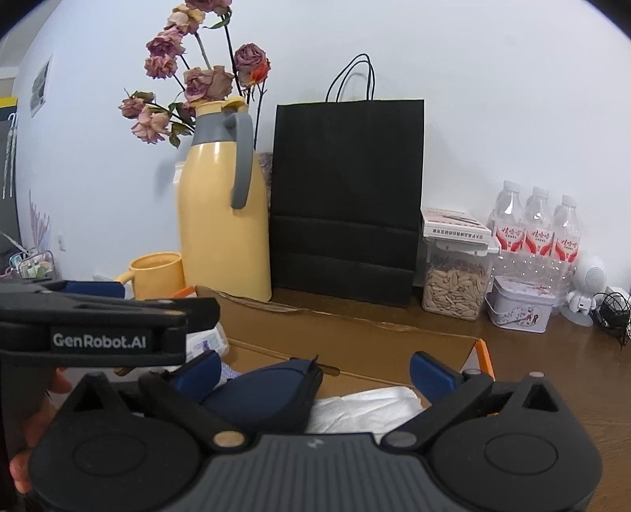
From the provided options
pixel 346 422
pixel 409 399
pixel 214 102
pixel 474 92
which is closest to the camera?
pixel 346 422

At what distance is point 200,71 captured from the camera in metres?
0.336

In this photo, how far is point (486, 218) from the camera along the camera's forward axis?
0.469 metres

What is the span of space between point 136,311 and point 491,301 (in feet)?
1.561

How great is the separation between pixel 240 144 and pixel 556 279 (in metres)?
0.554

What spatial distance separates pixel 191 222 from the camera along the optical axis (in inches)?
14.88

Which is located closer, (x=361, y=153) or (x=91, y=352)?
(x=91, y=352)

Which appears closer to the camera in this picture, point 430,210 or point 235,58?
point 235,58

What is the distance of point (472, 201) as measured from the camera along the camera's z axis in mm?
468

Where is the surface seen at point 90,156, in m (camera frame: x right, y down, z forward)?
(-0.873, -0.494, 0.796)

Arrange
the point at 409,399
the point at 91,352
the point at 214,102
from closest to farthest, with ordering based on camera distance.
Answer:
the point at 91,352, the point at 409,399, the point at 214,102

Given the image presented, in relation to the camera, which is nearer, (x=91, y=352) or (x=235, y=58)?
(x=91, y=352)

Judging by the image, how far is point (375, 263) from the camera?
45.7 centimetres

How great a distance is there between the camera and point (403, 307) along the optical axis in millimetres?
457

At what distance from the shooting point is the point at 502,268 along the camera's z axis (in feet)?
1.424

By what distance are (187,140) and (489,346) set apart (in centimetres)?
78.1

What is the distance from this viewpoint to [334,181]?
44.5 centimetres

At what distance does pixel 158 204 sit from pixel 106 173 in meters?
0.338

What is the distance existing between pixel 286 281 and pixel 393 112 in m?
0.337

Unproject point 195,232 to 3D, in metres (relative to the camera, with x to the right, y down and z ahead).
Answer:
(-0.169, -0.072, 0.380)

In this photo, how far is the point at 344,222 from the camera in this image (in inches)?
18.07

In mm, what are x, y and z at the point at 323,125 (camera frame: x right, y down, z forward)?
(10, -257, 423)

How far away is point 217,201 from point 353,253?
0.224 meters
